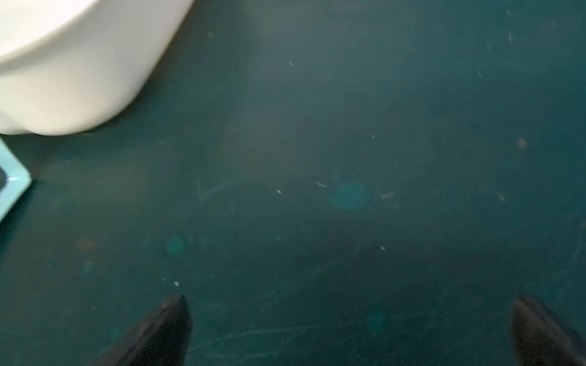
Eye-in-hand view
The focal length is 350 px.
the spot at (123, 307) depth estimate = 6.9 inches
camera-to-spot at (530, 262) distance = 5.9 inches
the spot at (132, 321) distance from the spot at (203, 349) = 1.4 inches
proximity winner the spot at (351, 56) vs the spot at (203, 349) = the spot at (203, 349)
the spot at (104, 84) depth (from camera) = 8.3 inches
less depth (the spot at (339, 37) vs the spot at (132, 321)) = the spot at (132, 321)
